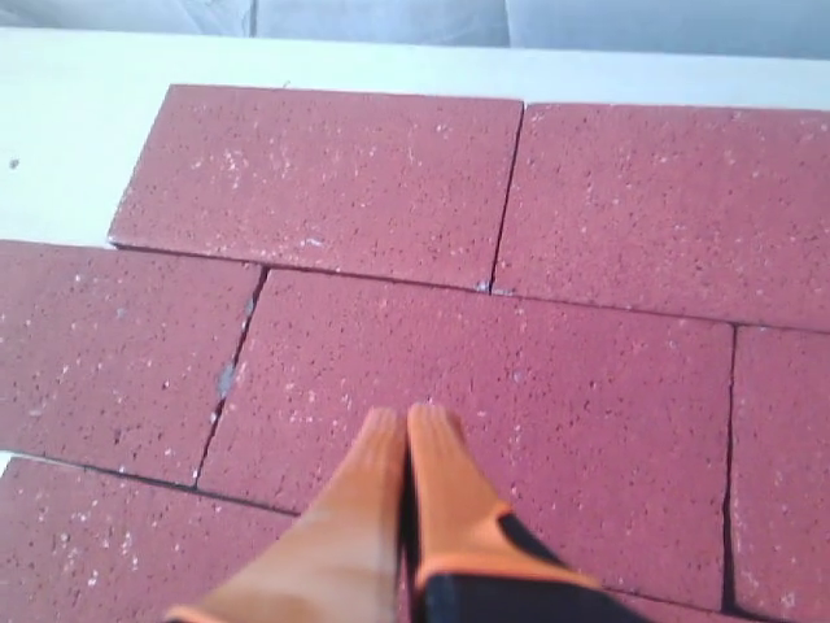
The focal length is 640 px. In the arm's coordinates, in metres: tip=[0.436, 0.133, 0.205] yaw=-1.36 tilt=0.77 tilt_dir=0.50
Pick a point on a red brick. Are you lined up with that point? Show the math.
Red brick: at (676, 210)
Where the gripper would land, going straight down: (508, 501)
Gap right in the picture ≈ 0.087 m
Gap up in the picture ≈ 0.137 m
Picture right, in the arm's axes = (cos(yaw), sin(yaw)) = (cos(-1.36), sin(-1.36)) = (0.209, -0.978)
Picture up, in the arm's axes = (-sin(yaw), cos(yaw)) = (0.978, 0.209)
Move = gap right · picture right + gap up · picture up = 0.087 · (0.209, -0.978) + 0.137 · (0.978, 0.209) = (0.152, -0.056) m
Target = tip + move = (0.436, 0.133) + (0.152, -0.056) = (0.588, 0.077) m
Distance to move = √(0.152² + (-0.056)²) = 0.162 m
Lined up (within 0.02 m)? 0.162 ≥ 0.02, so no
